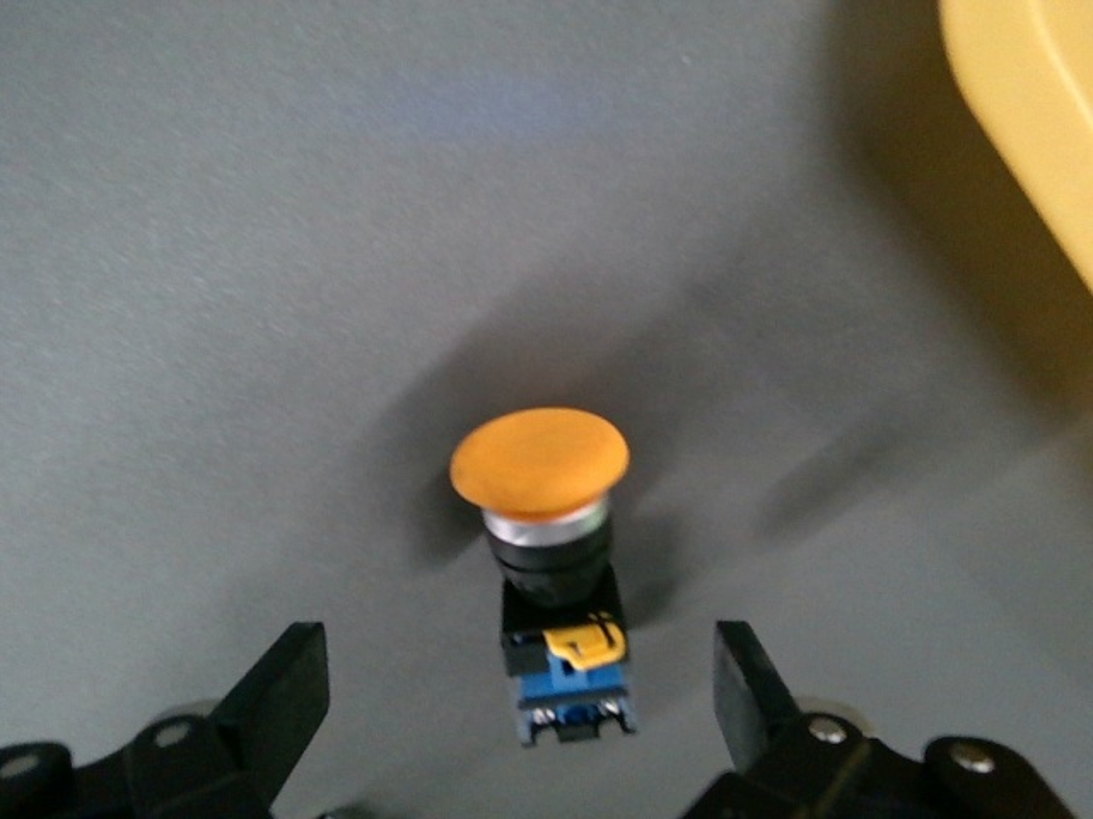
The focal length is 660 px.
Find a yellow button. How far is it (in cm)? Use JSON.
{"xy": [533, 464], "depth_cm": 13.5}
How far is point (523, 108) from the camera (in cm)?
13.3
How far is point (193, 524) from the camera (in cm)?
16.8
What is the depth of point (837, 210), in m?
0.14
